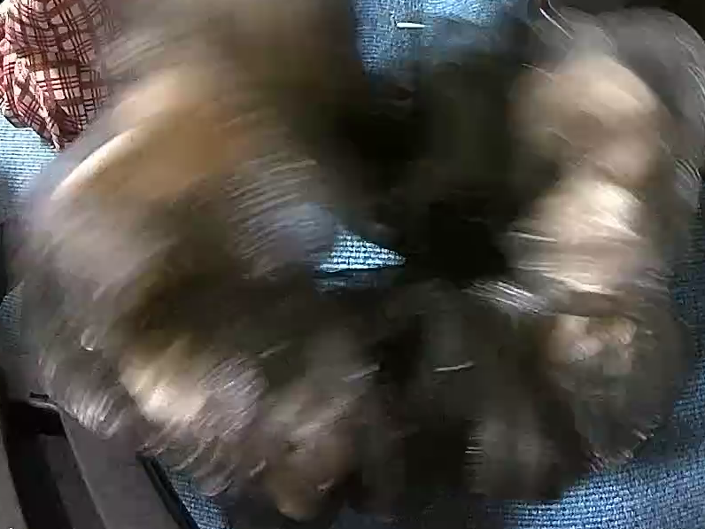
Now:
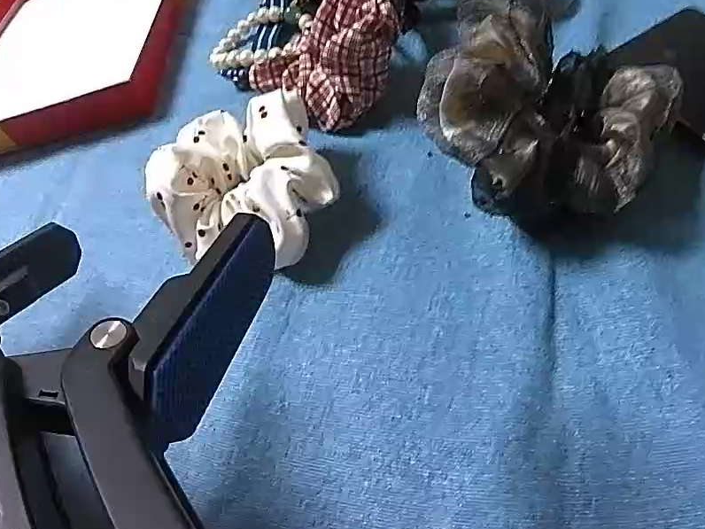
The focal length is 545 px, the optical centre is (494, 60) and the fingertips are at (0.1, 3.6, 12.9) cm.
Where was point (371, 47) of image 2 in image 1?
[73, 15]
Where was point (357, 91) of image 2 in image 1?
[75, 93]
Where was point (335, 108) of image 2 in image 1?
[52, 120]
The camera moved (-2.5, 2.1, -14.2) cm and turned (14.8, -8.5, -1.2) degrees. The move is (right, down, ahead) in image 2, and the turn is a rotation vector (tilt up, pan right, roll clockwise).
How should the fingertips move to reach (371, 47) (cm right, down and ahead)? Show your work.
Match in image 1: (73, 15)
Lens distortion: too large to triangulate
Depth by eye ~ 25.7 cm
Right of the camera = (x - centre x) * depth / focal length = (371 - 494) * 25.7 / 545 = -5.8 cm
Down from the camera = (y - centre y) * depth / focal length = (47 - 60) * 25.7 / 545 = -0.6 cm
Offset = (right, down, depth) - fingertips = (-5.8, -0.6, 25.7) - (0.1, 3.6, 12.9) = (-5.9, -4.2, 12.8) cm
Is that point where the fingertips would close? no
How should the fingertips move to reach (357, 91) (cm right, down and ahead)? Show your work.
Match in image 1: (75, 93)
Lens distortion: too large to triangulate
Depth by eye ~ 26.1 cm
Right of the camera = (x - centre x) * depth / focal length = (357 - 494) * 26.1 / 545 = -6.6 cm
Down from the camera = (y - centre y) * depth / focal length = (91 - 60) * 26.1 / 545 = 1.5 cm
Offset = (right, down, depth) - fingertips = (-6.6, 1.5, 26.1) - (0.1, 3.6, 12.9) = (-6.7, -2.1, 13.2) cm
Is that point where the fingertips would close? no
